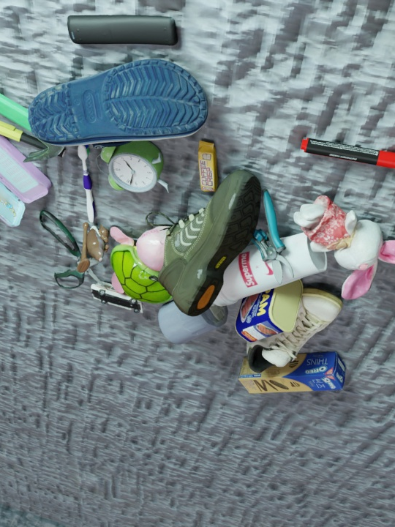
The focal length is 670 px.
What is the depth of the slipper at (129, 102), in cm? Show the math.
Edges: (27, 108), (206, 96)
Physical size across the view ≈ 25.1 cm
Apparent size = sqrt((206 - 27)^2 + (108 - 96)^2) = 179 px
Depth = focal length * physical size / apparent size = 670 * 25.1 / 179 = 93.9 cm
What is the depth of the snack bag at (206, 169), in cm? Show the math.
Edges: (205, 140), (209, 192)
Physical size across the view ≈ 8.0 cm
Apparent size = sqrt((209 - 205)^2 + (192 - 140)^2) = 52 px
Depth = focal length * physical size / apparent size = 670 * 8.0 / 52 = 103.1 cm
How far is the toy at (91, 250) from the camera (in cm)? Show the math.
Edges: (88, 222), (81, 272)
Physical size across the view ≈ 9.0 cm
Apparent size = sqrt((88 - 81)^2 + (272 - 222)^2) = 50 px
Depth = focal length * physical size / apparent size = 670 * 9.0 / 50 = 120.6 cm
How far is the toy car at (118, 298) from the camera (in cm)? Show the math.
Edges: (91, 284), (139, 313)
Physical size across the view ≈ 11.1 cm
Apparent size = sqrt((139 - 91)^2 + (313 - 284)^2) = 56 px
Depth = focal length * physical size / apparent size = 670 * 11.1 / 56 = 132.8 cm
